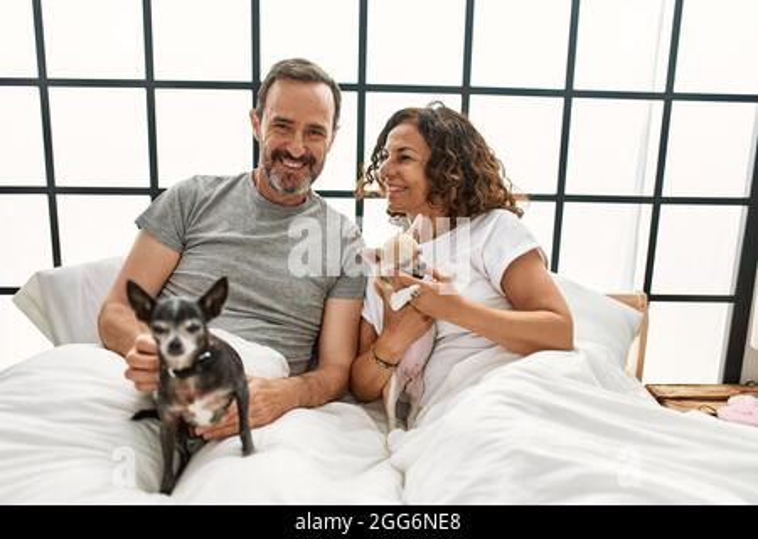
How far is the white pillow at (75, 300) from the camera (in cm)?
148.5
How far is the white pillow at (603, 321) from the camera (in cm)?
152.6
